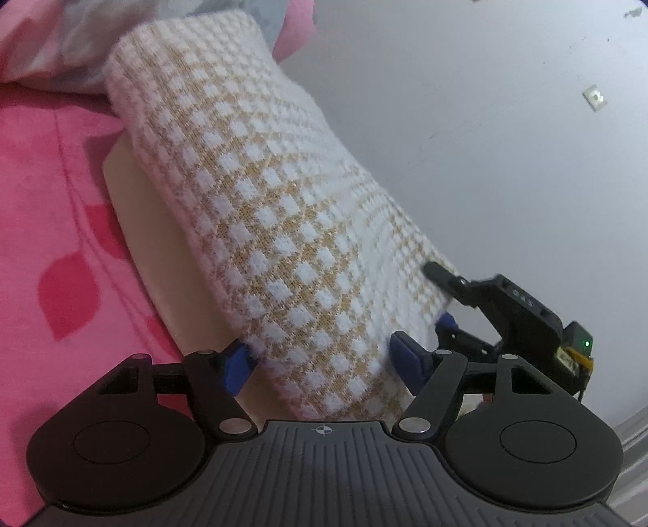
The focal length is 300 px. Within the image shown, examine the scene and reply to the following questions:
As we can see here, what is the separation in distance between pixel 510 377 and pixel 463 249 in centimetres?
104.3

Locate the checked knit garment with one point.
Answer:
[283,226]

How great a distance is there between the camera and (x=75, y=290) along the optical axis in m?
0.13

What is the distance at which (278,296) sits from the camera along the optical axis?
124 millimetres

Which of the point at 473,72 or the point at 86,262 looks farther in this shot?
the point at 473,72

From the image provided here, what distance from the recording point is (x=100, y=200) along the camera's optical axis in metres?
0.17

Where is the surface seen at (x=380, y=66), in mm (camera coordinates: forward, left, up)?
(1006, -217, 801)

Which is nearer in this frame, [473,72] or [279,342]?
[279,342]

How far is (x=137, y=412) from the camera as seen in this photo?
5.8cm

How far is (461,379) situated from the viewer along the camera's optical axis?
3.16 inches

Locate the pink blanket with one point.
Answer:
[53, 211]

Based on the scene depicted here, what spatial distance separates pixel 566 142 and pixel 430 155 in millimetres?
555

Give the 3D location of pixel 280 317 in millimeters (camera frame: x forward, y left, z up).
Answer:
(124, 19, -21)

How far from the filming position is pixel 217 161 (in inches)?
4.84

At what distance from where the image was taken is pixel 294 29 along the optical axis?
351 millimetres

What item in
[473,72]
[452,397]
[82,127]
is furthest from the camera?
[473,72]

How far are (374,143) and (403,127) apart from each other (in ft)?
0.43

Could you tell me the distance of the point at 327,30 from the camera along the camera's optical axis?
1.06 m

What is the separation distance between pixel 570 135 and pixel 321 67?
3.438 feet
